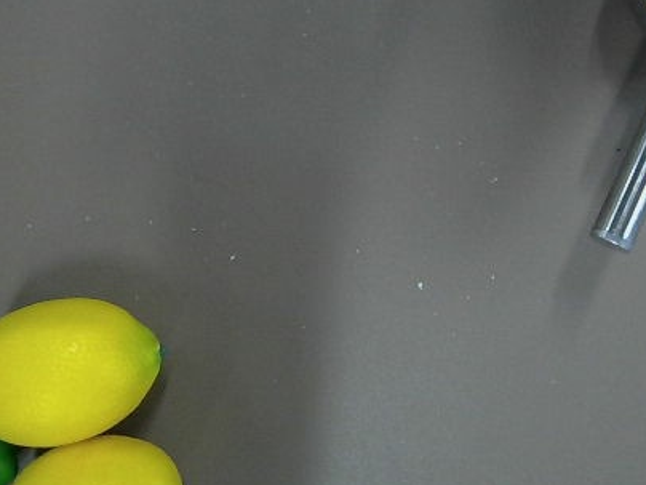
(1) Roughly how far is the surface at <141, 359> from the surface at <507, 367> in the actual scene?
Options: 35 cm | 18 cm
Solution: 18 cm
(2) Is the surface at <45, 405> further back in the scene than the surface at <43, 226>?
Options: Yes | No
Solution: No
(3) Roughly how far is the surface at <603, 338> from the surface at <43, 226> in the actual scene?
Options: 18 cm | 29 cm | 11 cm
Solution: 29 cm
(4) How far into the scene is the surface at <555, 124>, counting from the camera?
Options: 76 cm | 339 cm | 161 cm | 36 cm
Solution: 36 cm
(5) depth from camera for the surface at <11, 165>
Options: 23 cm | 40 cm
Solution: 40 cm
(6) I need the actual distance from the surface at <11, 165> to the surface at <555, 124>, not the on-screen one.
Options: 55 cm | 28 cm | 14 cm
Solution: 28 cm
